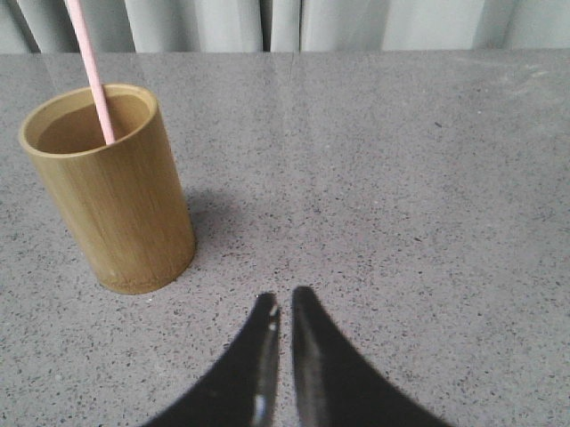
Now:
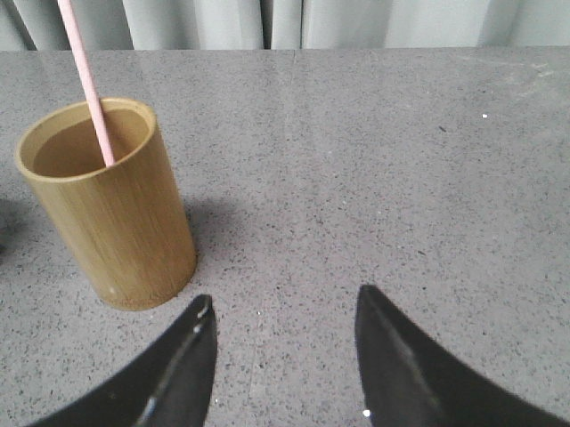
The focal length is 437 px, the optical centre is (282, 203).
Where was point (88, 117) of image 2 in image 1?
[91, 103]
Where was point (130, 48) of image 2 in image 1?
[132, 51]
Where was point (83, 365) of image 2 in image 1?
[82, 345]
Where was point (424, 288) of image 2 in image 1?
[420, 272]
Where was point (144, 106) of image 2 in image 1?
[146, 91]
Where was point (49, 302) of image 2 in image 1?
[49, 287]
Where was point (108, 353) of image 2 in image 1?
[107, 334]
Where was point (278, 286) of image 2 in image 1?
[276, 271]
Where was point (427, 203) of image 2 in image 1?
[423, 193]
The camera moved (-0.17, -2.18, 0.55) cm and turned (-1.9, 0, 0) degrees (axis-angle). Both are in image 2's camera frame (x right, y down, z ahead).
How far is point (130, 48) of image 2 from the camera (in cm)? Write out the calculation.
In image 1: (132, 51)
Lens distortion: small
Corrected for the turn = (132, 51) rotated by (1.9, 0, 0) degrees = (130, 35)
Parallax in y = 35 - 48 = -13 px
Pixels from centre = 35 - 203 = -168 px
Depth = (focal length · move down - pixels from centre · move ahead) / parallax = (437 · (-2.18) - (-168) · 0.55) / (-13) = (-952.66 - (-92.4)) / (-13) = -860.26 / (-13) = 66.2 cm
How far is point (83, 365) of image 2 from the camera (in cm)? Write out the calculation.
In image 1: (82, 345)
Lens distortion: small
Corrected for the turn = (82, 345) rotated by (1.9, 0, 0) degrees = (84, 329)
Parallax in y = 329 - 365 = -36 px
Pixels from centre = 329 - 203 = 126 px
Depth = (focal length · move down - pixels from centre · move ahead) / parallax = (437 · (-2.18) - 126 · 0.55) / (-36) = (-952.66 - 69.3) / (-36) = -1021.96 / (-36) = 28.4 cm
